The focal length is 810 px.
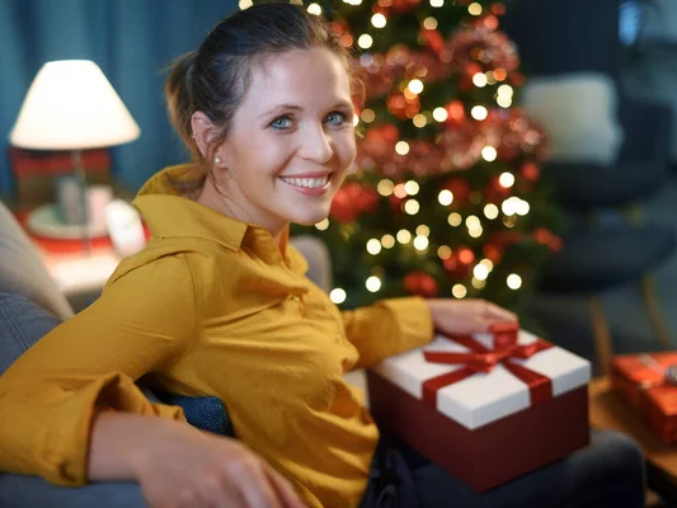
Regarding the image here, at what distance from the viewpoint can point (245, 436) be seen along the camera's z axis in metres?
1.03

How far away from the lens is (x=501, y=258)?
2.73m

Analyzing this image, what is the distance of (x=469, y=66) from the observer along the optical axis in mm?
2552

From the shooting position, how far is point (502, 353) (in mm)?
1361

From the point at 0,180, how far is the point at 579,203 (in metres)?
2.08

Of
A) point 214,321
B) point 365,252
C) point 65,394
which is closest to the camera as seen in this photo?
point 65,394

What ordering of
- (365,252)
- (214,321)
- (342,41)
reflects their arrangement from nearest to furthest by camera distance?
(214,321) → (342,41) → (365,252)

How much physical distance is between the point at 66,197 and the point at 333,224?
2.55 feet

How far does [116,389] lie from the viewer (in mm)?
817

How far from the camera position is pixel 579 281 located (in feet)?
8.37

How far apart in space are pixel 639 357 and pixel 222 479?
1.24m

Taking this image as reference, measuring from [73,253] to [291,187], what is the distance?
4.28 ft

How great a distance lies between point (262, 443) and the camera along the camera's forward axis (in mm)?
1052

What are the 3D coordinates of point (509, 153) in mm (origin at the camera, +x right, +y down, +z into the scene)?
(561, -330, 2650)

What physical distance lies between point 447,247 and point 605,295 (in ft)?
3.38

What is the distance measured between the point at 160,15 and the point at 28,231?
102cm

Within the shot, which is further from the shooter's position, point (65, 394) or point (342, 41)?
point (342, 41)

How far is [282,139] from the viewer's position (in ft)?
3.40

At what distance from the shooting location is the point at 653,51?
16.2 ft

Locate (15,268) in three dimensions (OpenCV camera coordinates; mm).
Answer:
(-478, 22, 1209)

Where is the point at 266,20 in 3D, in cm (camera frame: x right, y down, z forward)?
(-9, -30, 106)

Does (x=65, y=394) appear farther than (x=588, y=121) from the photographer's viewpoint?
No

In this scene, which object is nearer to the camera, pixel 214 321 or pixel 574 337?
pixel 214 321
